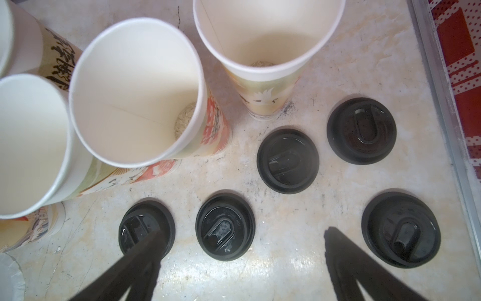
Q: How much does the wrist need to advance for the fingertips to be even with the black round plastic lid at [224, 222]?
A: 11.0 centimeters.
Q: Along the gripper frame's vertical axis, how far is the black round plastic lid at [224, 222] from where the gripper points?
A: Down: 10.9 centimeters.
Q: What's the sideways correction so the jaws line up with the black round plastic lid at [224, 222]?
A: Left: 2.7 centimeters.
